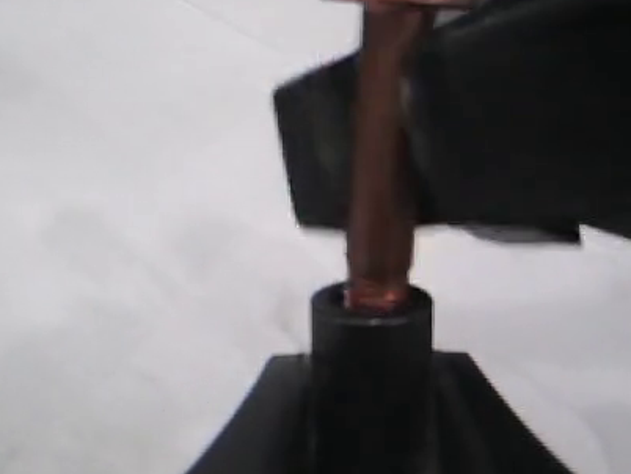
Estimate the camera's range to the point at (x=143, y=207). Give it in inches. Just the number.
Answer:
19.1
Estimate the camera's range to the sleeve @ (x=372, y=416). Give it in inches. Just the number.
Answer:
3.9
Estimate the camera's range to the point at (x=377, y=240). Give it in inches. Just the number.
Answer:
4.0
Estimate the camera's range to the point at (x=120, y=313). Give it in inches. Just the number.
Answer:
16.4
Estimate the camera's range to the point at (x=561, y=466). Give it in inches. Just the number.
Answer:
3.3
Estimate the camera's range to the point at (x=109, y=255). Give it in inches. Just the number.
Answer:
17.6
